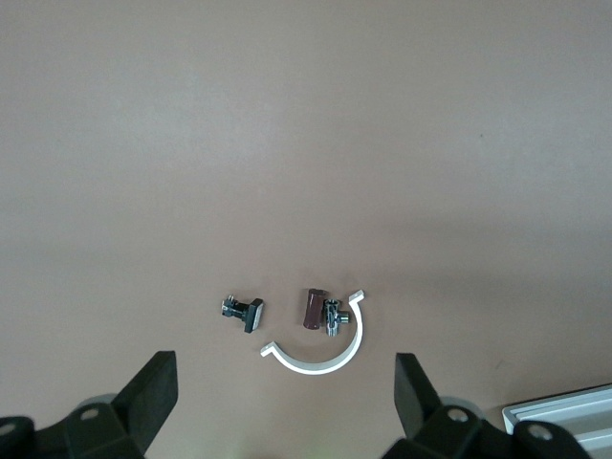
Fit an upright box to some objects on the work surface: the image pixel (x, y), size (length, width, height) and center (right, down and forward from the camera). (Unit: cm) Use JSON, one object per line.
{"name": "brown cylinder", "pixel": [316, 297], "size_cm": [6.4, 2.7, 2.6], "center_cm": [1.4, 12.8, 60.7]}
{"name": "black metal connector", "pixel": [335, 317], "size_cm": [5.8, 3.6, 1.8], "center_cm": [5.1, 14.5, 61.2]}

